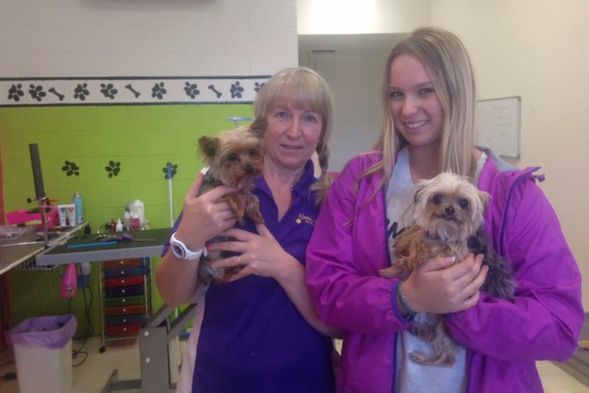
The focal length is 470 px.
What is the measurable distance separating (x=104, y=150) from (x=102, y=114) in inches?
12.1

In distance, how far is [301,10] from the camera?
5461 mm

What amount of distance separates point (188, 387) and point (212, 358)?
0.52 feet

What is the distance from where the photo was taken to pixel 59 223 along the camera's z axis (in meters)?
3.70

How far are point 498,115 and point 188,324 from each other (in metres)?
3.48

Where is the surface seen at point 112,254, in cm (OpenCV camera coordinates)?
(-108, 34, 279)

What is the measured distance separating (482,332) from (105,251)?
229cm

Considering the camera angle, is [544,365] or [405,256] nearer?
[405,256]

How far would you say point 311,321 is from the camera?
1.45 meters

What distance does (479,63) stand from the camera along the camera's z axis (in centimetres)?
488

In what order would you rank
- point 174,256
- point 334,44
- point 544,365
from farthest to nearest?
point 334,44
point 544,365
point 174,256

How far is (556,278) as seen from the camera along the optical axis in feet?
3.67

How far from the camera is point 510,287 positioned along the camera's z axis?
3.85 feet

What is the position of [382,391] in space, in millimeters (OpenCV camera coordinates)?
(229, 509, 1217)

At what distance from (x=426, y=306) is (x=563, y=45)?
3.26 meters

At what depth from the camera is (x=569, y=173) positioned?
3548 mm

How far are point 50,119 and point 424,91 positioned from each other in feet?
11.6

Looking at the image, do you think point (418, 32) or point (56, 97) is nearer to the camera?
point (418, 32)

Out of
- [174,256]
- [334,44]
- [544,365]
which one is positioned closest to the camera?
[174,256]

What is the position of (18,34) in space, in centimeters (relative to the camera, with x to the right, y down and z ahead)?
(-223, -130, 379)

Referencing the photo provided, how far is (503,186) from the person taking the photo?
1.19m

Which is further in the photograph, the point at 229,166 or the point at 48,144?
the point at 48,144

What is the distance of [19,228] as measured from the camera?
3452 mm
